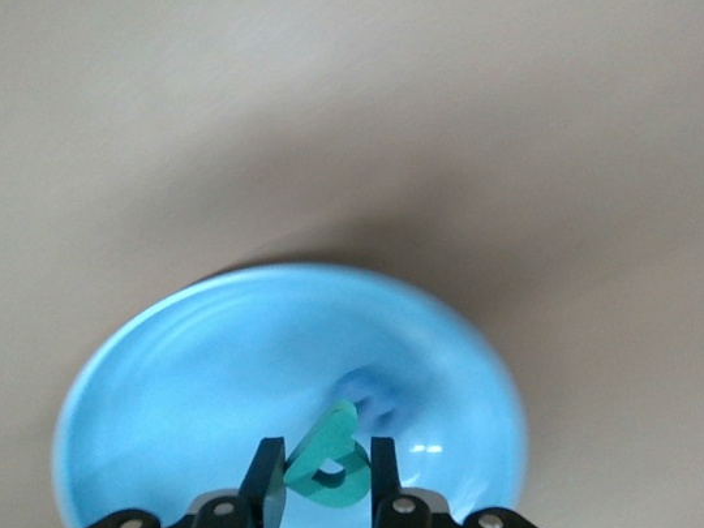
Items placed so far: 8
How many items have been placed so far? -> 8 items
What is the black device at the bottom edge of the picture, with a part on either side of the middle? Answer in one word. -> Gripper
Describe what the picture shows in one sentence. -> A black gripper holds a small green piece with a hole in it over a blue plate on a plain beige surface.
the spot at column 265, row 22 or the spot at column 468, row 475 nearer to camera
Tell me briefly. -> the spot at column 265, row 22
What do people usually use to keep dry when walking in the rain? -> An umbrella or a raincoat
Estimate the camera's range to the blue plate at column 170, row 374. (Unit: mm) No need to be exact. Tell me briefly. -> Depth: 215 mm.
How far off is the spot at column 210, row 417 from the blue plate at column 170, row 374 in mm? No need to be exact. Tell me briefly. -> They're about 28 mm apart.
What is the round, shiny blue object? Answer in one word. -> Plate
